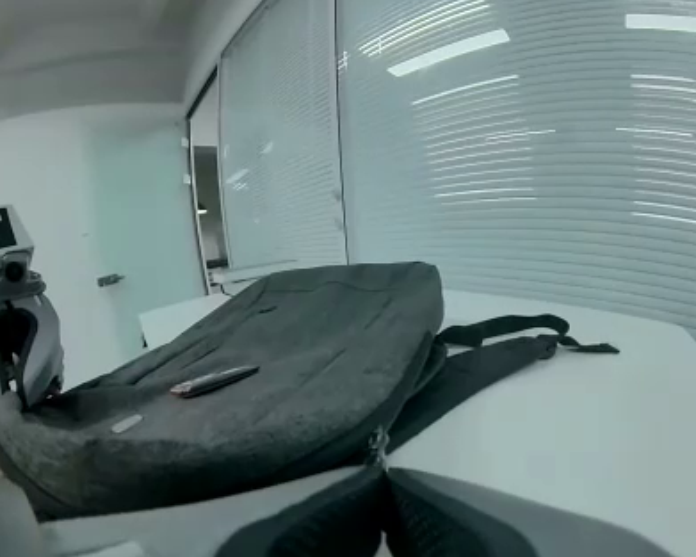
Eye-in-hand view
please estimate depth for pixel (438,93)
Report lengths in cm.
The depth is 61.3 cm.
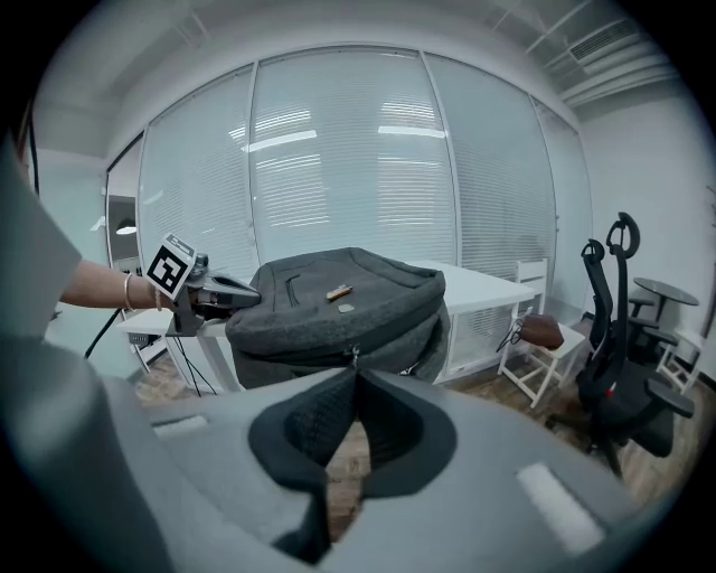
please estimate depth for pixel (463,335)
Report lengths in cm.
The depth is 104.1 cm.
